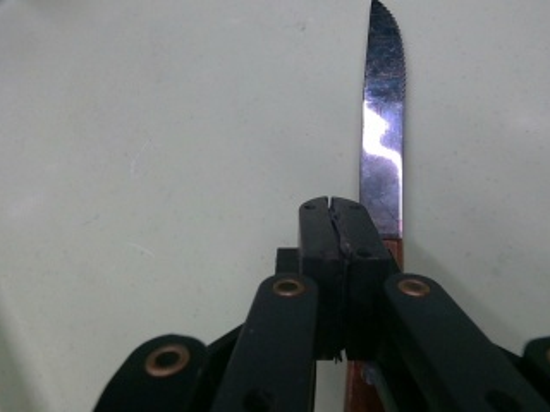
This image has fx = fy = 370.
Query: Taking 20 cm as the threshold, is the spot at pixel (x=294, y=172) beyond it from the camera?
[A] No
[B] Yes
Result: A
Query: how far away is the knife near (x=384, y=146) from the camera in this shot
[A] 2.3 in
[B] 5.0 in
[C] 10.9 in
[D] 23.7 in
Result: B
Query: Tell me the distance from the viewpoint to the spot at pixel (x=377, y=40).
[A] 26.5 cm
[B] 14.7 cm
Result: B
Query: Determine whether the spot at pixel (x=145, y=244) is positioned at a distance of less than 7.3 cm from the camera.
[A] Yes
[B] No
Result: B
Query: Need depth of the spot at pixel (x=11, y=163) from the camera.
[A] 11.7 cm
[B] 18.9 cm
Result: B
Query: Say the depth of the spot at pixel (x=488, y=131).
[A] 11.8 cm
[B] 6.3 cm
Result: A
